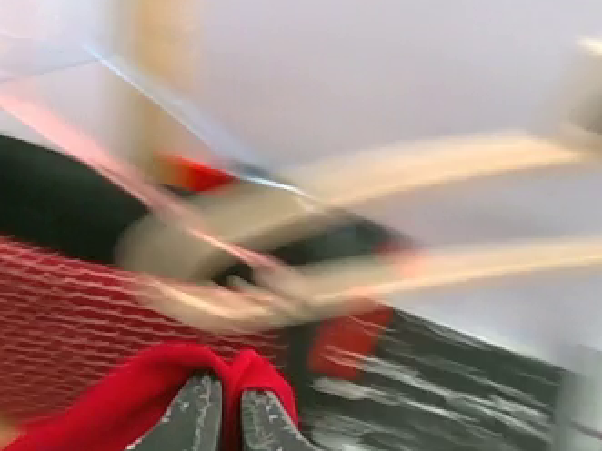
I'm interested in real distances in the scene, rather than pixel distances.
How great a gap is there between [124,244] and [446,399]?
0.50 m

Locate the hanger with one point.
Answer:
(459, 273)

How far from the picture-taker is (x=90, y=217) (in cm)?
57.6

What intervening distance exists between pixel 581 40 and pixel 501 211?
23.2 centimetres

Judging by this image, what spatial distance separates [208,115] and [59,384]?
0.59 metres

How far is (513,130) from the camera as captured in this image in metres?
0.89

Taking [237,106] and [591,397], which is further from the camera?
[237,106]

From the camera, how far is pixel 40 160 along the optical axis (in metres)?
0.57

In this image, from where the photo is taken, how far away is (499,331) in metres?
1.04

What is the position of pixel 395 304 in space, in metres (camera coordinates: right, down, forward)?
(0.133, 0.115, 1.021)

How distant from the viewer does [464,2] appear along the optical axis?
842 millimetres

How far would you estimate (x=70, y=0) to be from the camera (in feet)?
2.85

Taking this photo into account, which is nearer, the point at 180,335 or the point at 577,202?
the point at 180,335

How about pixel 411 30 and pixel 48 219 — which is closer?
pixel 48 219

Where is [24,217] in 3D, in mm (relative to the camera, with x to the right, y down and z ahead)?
(-233, -7, 582)

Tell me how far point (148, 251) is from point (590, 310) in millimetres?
657

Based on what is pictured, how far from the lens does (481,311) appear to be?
104.1 cm

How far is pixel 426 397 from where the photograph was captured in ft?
2.92
